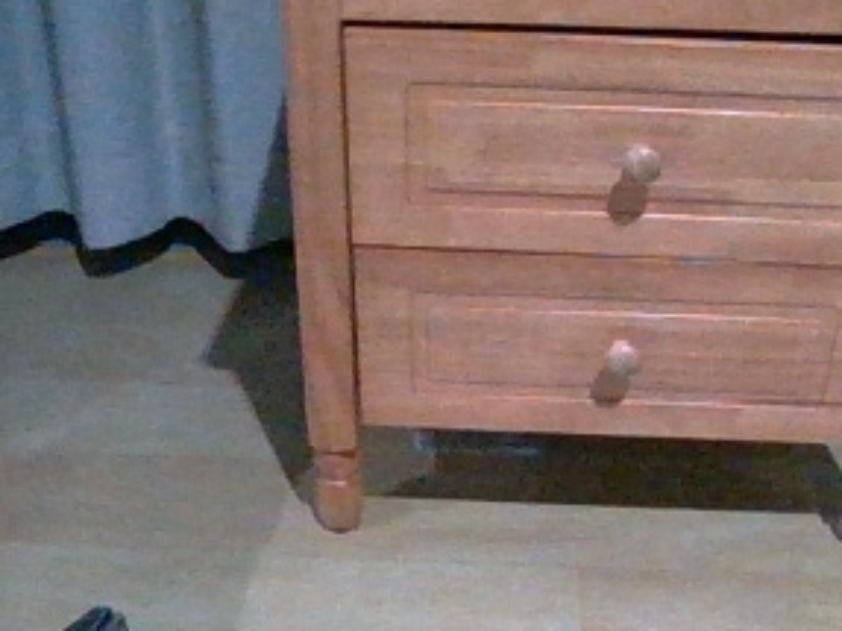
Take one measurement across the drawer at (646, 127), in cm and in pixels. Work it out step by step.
Real size ≈ 13.3 cm
Edges: (641, 254), (650, 40)
Size in the image = √((650 − 641)² + (254 − 40)²) = 214 px
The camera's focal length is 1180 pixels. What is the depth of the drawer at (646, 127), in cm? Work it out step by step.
Depth = focal length × real size ÷ size in the image = 1180 × 13.3 ÷ 214 = 73.3 cm
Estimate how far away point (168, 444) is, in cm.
101.2
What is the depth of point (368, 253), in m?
0.76
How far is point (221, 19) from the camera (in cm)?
104.2
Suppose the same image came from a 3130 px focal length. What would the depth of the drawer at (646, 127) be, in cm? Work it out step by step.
Depth = focal length × real size ÷ size in the image = 3130 × 13.3 ÷ 214 = 194.5 cm
